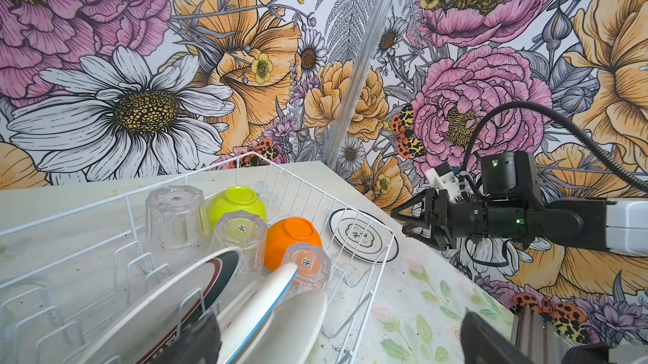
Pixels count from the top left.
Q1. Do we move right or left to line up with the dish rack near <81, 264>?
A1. left

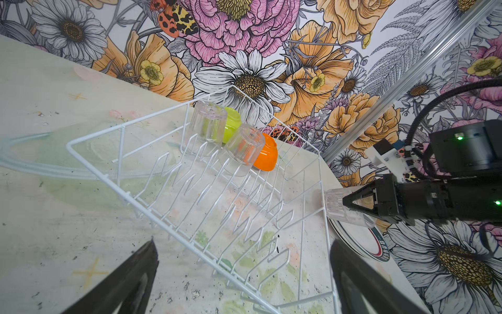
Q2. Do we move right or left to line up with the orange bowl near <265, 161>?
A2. right

